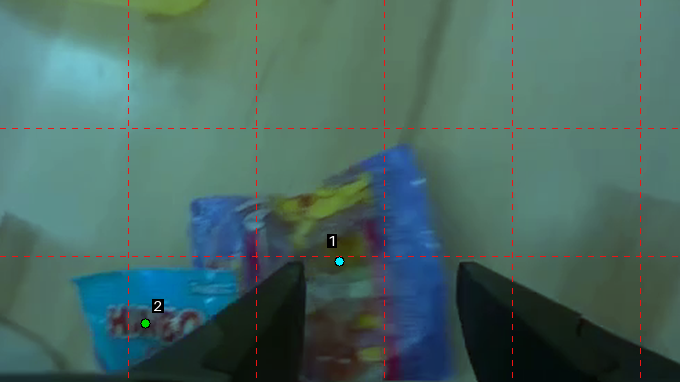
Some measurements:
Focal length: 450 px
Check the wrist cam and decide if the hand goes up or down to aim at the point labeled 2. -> down
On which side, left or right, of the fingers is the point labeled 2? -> left
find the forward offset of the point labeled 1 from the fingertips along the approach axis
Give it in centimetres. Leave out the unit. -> 2.7
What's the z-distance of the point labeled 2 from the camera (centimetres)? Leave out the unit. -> 15.0
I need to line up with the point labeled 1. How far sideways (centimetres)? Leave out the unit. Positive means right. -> -1.1
